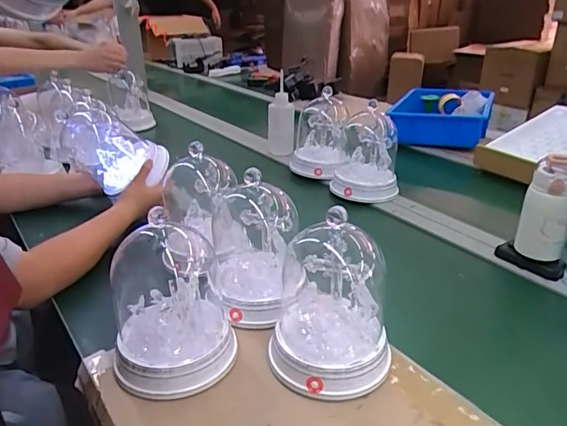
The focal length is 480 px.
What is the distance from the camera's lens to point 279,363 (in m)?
0.583

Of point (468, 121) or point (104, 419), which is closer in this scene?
point (104, 419)

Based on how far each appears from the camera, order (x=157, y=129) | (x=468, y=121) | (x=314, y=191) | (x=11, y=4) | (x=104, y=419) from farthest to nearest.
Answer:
(x=157, y=129) → (x=468, y=121) → (x=314, y=191) → (x=104, y=419) → (x=11, y=4)

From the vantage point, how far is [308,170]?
3.853 feet

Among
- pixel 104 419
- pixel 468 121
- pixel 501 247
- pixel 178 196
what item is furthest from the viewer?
pixel 468 121

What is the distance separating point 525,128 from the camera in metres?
1.289

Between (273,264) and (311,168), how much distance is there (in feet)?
1.611

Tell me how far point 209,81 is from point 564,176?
194.9 centimetres

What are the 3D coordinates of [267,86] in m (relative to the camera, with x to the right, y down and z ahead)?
(-0.068, -0.534, 2.005)

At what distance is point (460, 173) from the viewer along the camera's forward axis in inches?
48.62

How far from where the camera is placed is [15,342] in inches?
34.56

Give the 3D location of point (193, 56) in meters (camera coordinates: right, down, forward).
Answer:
(-0.465, -0.806, 2.451)

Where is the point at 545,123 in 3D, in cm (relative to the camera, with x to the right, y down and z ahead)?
(70.7, -24.2, 128.0)

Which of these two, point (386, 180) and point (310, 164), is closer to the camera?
point (386, 180)

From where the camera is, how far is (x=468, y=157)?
1246 millimetres

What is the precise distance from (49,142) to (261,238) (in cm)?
68.5

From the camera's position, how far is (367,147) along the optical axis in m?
1.083

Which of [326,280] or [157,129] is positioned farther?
[157,129]

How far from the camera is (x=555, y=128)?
4.103 feet

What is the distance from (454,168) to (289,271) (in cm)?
73.2

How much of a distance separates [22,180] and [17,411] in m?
0.494

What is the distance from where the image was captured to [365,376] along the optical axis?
55.2cm

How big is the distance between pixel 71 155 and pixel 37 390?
53.9 centimetres
